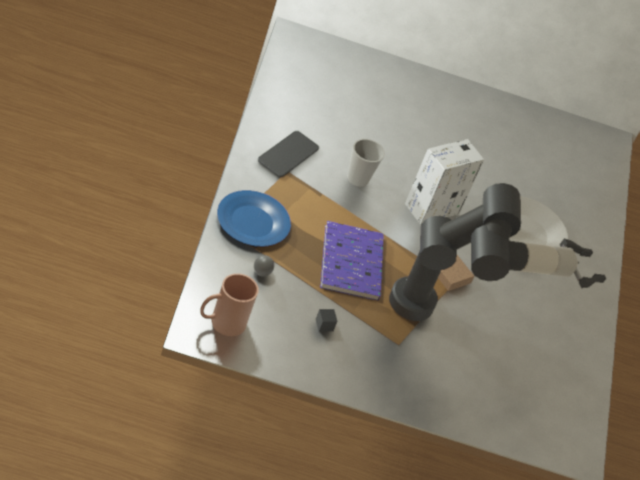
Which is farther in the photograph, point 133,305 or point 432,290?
point 133,305

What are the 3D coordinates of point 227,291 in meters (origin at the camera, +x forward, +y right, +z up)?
(3.324, -0.180, -0.100)

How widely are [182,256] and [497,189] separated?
1488 millimetres

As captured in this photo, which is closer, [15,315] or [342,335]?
[342,335]

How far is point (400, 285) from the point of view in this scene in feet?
11.41

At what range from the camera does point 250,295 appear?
3.31 m

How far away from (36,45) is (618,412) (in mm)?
1978

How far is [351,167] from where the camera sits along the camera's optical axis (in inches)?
144.70

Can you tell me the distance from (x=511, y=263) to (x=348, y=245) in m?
0.43

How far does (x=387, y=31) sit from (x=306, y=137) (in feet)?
1.33

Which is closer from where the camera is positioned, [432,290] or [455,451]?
[432,290]

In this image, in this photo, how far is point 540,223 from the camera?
3.76 meters

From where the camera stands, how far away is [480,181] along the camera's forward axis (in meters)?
3.81

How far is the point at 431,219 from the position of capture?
11.047 feet

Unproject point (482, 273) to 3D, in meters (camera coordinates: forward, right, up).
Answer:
(3.241, 0.309, -0.064)

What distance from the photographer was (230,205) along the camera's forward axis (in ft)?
11.63

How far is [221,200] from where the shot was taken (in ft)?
11.62
